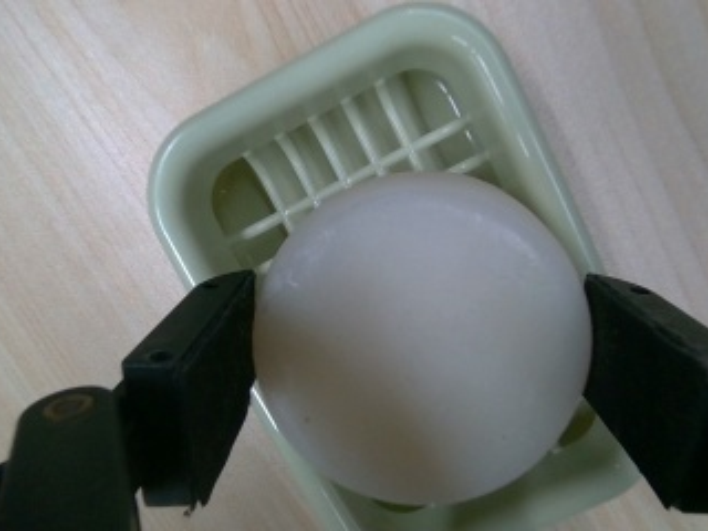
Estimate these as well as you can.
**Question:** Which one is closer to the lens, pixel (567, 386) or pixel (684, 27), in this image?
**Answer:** pixel (567, 386)

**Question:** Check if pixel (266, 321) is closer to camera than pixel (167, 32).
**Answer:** yes

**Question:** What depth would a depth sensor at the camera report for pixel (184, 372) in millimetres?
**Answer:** 65 mm

